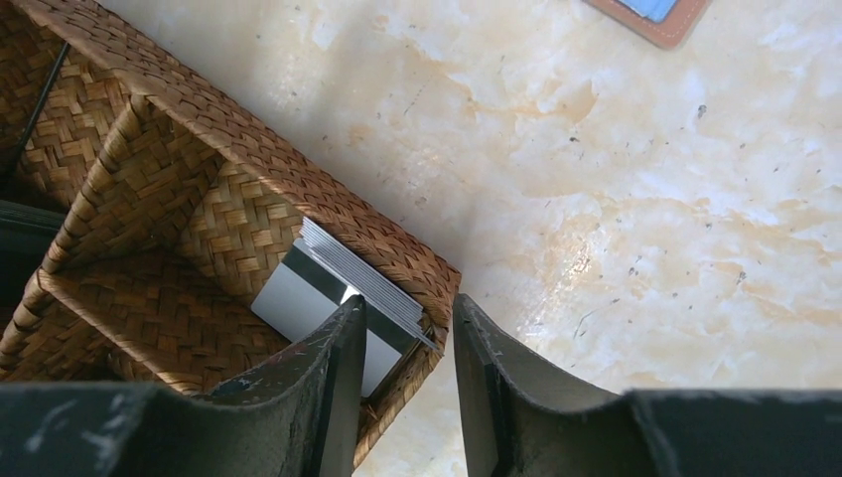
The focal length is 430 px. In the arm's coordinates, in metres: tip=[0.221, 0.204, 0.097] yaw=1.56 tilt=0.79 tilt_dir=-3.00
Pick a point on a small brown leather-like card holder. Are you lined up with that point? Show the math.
Small brown leather-like card holder: pixel (667, 32)
Going straight down, the gripper lands at: (414, 293)
Offset right in the image ~ 0.110 m
Offset up in the image ~ 0.115 m
Image right, in the arm's axes = (cos(yaw), sin(yaw)) = (cos(1.56), sin(1.56)) = (0.011, 1.000)
Image up, in the arm's axes = (-sin(yaw), cos(yaw)) = (-1.000, 0.011)
Move = offset right * image right + offset up * image up = 0.110 * (0.011, 1.000) + 0.115 * (-1.000, 0.011) = (-0.114, 0.111) m
Target = tip + move = (0.221, 0.204) + (-0.114, 0.111) = (0.107, 0.315) m
Length of the move = sqrt((-0.114)**2 + 0.111**2) = 0.159 m
Lined up (within 0.02 m)? 0.159 >= 0.02, so no
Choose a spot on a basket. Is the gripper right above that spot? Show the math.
Basket: pixel (188, 193)
Going straight down, the gripper lands at: (414, 293)
Offset right in the image ~ -0.132 m
Offset up in the image ~ 0.038 m
Image right, in the arm's axes = (cos(yaw), sin(yaw)) = (cos(1.56), sin(1.56)) = (0.011, 1.000)
Image up, in the arm's axes = (-sin(yaw), cos(yaw)) = (-1.000, 0.011)
Move = offset right * image right + offset up * image up = -0.132 * (0.011, 1.000) + 0.038 * (-1.000, 0.011) = (-0.039, -0.132) m
Target = tip + move = (0.221, 0.204) + (-0.039, -0.132) = (0.182, 0.072) m
Length of the move = sqrt((-0.039)**2 + (-0.132)**2) = 0.138 m
Lined up (within 0.02 m)? 0.138 >= 0.02, so no
